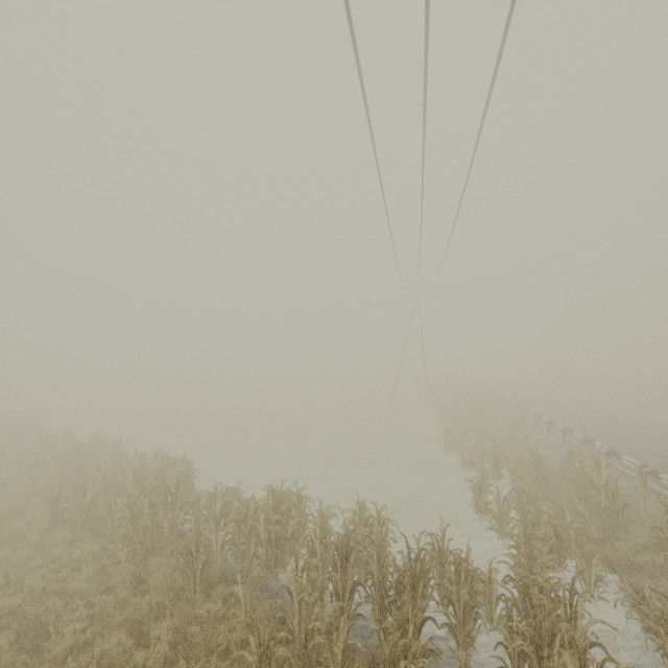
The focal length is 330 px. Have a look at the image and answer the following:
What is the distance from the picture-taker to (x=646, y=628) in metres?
5.83

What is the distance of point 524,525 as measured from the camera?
316 inches

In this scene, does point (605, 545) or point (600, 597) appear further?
point (605, 545)

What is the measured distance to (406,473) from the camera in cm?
1680

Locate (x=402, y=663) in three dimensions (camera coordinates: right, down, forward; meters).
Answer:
(0.84, 4.04, 4.09)

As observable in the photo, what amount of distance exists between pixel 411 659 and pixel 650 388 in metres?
31.9

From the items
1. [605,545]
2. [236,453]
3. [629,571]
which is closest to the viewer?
[629,571]

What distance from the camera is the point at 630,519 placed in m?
9.77

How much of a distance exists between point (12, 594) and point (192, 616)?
505cm

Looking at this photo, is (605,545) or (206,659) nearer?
(206,659)

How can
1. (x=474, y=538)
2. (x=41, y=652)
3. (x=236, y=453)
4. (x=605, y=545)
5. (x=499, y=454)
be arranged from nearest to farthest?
(x=41, y=652)
(x=605, y=545)
(x=474, y=538)
(x=499, y=454)
(x=236, y=453)

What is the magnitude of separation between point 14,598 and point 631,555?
570 inches

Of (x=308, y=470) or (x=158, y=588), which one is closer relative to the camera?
(x=158, y=588)

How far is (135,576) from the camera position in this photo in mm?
8414

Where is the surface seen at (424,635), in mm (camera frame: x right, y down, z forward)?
(1807, 6026, 6684)

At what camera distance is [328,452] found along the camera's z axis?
830 inches

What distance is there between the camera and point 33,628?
6633 millimetres

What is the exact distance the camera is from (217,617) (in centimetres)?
707

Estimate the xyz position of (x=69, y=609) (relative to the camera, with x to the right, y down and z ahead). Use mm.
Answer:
(-5808, 6037, 7332)
